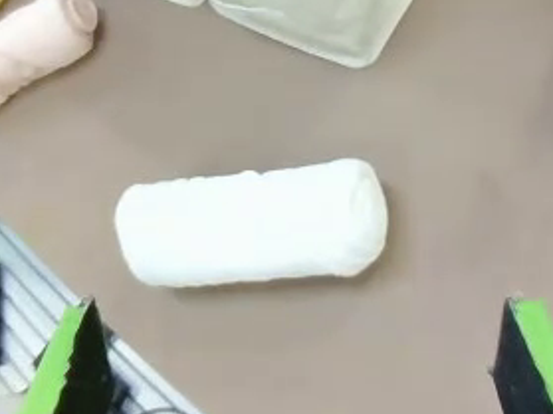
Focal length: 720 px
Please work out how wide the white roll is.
About 8.1 centimetres.
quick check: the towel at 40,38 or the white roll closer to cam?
The nearer one is the white roll.
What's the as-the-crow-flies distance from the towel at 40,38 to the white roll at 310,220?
Roughly 43.1 centimetres in a straight line.
